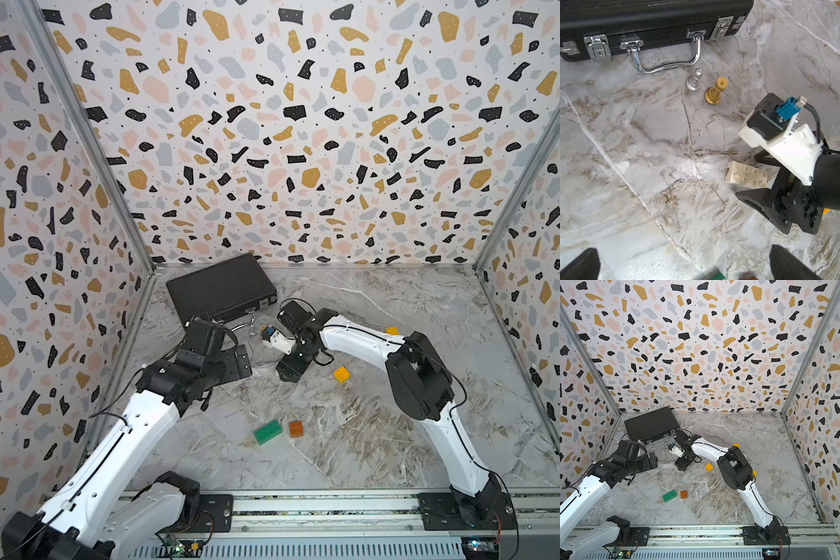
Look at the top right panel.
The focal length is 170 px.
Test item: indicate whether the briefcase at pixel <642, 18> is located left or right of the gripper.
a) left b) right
a)

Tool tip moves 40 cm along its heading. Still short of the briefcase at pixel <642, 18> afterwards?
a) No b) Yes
a)

